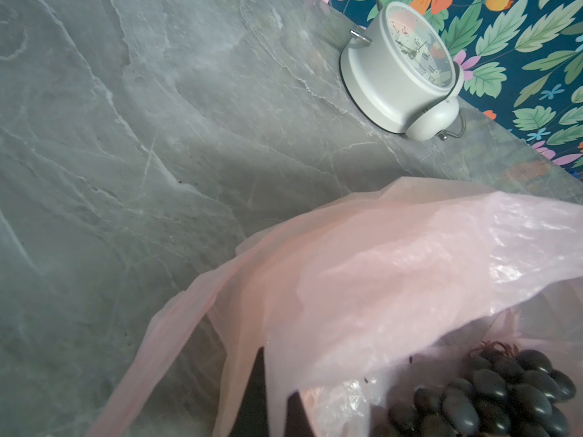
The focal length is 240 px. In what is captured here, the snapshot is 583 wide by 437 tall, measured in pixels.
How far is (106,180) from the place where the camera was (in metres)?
0.13

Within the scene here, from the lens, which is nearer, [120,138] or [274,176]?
[120,138]

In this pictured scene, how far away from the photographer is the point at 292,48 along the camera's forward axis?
0.24 meters

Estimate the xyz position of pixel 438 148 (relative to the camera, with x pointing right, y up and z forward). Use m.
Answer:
(0.185, 0.084, 0.326)

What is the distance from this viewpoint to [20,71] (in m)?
0.12

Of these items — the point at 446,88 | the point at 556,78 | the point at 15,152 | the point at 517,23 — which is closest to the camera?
the point at 15,152

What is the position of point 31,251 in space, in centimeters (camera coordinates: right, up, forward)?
(-12.2, -1.4, 10.6)

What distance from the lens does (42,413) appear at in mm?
93

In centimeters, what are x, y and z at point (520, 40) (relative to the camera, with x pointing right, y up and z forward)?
(32.3, 23.5, 37.5)

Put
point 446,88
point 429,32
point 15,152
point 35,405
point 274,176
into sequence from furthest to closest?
1. point 429,32
2. point 446,88
3. point 274,176
4. point 15,152
5. point 35,405

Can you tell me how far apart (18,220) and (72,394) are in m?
0.08

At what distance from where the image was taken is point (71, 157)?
0.12m

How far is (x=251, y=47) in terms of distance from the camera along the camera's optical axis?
21.7 centimetres

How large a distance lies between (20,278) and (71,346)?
3.6 cm

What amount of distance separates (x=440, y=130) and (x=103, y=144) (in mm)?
294

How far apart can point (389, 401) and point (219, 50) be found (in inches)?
10.61

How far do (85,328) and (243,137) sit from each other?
0.14m

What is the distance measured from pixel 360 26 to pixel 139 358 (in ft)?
1.41

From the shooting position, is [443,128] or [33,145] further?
[443,128]

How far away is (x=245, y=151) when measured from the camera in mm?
180

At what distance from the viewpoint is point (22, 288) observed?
101mm

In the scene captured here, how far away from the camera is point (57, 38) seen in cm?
13.9

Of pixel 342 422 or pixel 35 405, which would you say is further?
pixel 342 422
